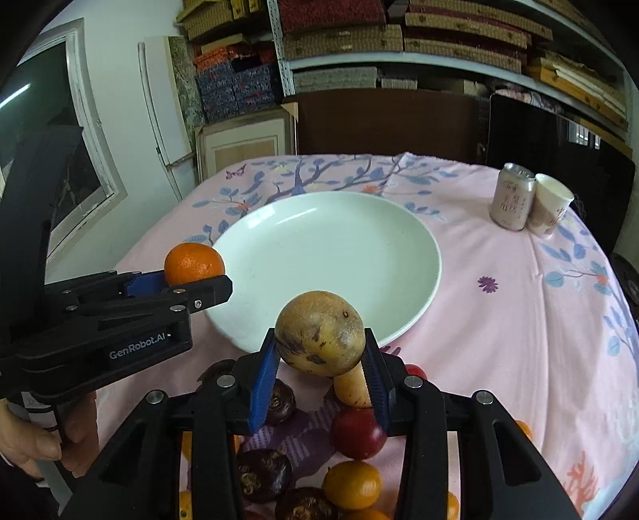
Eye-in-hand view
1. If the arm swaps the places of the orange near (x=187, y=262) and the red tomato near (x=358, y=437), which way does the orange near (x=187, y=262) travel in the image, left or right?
right
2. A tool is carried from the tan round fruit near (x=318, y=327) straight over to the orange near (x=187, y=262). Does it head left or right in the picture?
left
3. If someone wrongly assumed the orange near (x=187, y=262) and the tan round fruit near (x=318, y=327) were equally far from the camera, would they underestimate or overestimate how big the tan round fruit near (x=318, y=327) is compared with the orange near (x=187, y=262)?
overestimate
